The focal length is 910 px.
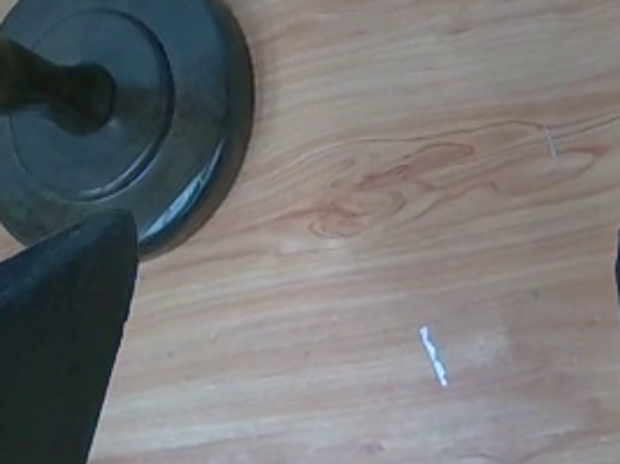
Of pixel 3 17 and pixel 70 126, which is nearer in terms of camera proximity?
pixel 70 126

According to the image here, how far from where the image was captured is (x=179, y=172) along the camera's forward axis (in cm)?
42.0

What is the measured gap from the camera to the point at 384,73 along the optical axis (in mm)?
404

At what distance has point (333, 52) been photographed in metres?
0.416

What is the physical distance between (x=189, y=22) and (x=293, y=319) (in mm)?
146

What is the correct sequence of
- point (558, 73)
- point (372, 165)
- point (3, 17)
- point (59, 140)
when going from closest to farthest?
point (558, 73), point (372, 165), point (59, 140), point (3, 17)

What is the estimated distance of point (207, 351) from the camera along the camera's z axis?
1.431 ft

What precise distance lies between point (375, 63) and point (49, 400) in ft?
0.999

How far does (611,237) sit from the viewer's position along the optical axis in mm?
358

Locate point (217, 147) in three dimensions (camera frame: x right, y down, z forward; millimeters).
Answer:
(-41, -39, 415)

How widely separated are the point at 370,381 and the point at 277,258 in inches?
2.76

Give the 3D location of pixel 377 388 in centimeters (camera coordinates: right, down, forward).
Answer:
(3.0, 6.7, 39.9)

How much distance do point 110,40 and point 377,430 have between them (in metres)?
0.219

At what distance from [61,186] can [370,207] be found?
0.492ft

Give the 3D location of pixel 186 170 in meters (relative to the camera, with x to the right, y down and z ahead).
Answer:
(-0.055, -0.029, 0.419)

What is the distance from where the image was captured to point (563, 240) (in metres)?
0.367

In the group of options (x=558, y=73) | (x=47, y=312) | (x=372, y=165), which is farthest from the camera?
(x=372, y=165)

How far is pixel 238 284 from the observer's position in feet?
1.415

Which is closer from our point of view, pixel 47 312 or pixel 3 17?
pixel 47 312

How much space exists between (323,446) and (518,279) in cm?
11.4

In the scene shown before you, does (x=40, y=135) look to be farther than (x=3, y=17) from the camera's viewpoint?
No

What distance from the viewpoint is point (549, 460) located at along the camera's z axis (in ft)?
1.202

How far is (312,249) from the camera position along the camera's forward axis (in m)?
0.416
